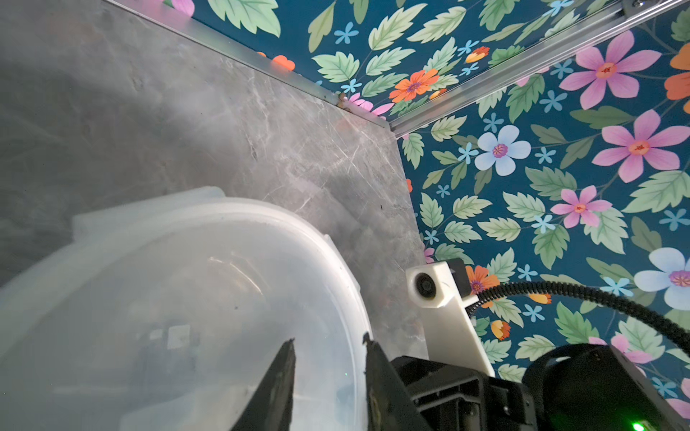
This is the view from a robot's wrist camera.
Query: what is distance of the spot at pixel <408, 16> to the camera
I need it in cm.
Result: 28 centimeters from the camera.
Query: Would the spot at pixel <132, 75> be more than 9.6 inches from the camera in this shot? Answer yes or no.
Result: no
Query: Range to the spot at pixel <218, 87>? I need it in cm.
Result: Somewhere near 19 centimeters.
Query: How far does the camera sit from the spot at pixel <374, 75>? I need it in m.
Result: Somewhere near 0.36 meters.
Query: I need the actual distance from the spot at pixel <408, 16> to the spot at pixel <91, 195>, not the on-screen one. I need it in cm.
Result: Approximately 33 centimeters.
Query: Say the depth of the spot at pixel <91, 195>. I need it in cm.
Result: About 12 centimeters from the camera.
